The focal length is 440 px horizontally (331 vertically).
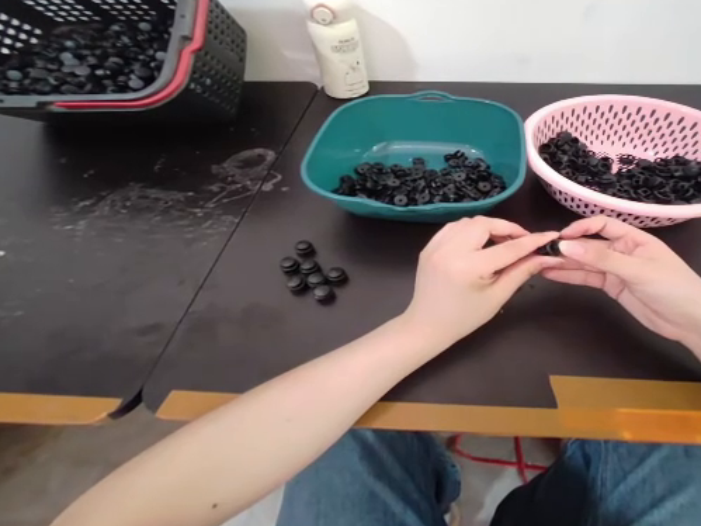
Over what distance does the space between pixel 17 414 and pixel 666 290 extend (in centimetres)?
48.0

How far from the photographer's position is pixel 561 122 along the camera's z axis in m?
0.451

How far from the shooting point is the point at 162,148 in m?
0.611

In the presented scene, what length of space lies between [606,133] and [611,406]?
1.261 feet

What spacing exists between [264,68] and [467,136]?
341 millimetres

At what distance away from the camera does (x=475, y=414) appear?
1.167 feet

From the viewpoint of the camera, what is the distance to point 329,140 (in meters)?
0.453

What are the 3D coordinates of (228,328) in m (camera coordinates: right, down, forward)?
(-0.096, 0.065, 0.430)

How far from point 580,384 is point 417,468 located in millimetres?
305

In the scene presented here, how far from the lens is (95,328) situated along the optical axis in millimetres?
454

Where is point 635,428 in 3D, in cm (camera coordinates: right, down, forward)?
(19.8, 15.0, 32.3)

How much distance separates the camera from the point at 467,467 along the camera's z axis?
40.06 inches

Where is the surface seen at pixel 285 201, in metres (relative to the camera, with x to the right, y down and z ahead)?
(-0.071, -0.094, 0.516)

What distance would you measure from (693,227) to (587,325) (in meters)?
0.188

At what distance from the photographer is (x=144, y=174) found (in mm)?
579

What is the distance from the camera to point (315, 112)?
0.617 m

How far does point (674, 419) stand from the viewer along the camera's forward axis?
31.8cm

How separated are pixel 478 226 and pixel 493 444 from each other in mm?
913
